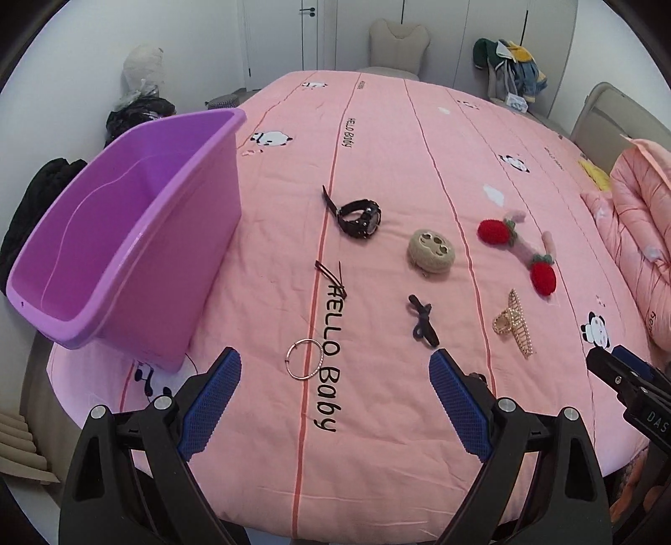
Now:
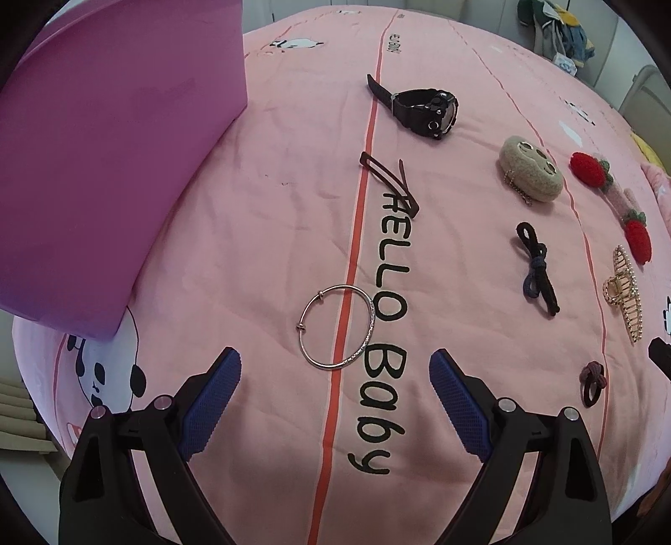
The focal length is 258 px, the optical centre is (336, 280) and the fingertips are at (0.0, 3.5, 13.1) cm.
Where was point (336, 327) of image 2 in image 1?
[304, 360]
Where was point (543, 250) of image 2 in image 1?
[428, 308]
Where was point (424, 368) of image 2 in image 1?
[350, 377]
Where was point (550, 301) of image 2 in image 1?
[432, 339]
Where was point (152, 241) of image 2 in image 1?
[197, 314]
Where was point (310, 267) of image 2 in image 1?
[290, 330]
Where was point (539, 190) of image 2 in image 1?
[432, 267]
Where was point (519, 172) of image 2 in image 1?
[417, 258]
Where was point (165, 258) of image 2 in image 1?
[207, 326]
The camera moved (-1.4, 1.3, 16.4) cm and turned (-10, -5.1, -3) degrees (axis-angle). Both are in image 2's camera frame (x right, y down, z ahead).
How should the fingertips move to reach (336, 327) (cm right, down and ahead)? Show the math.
In image 1: (304, 360)
Lens distortion: too large to triangulate
Estimated depth: about 15.1 cm
Right of the camera = (x - centre x) * depth / focal length = (336 - 336) * 15.1 / 258 = 0.0 cm
Down from the camera = (y - centre y) * depth / focal length = (327 - 280) * 15.1 / 258 = 2.8 cm
Offset = (right, down, depth) - fingertips = (0.0, 2.8, 15.1) - (0.0, 3.5, 13.1) = (0.0, -0.7, 2.0) cm
Would the fingertips close on that exact spot? no
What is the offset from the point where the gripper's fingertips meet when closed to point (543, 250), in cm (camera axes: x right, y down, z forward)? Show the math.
In image 1: (428, 308)
Lens distortion: too large to triangulate
Estimated depth: about 15.8 cm
Right of the camera: about 16.8 cm
Down from the camera: about -2.4 cm
Offset = (right, down, depth) - fingertips = (16.8, -2.4, 15.8) - (0.0, 3.5, 13.1) = (16.8, -5.9, 2.7) cm
Would the fingertips close on that exact spot? no
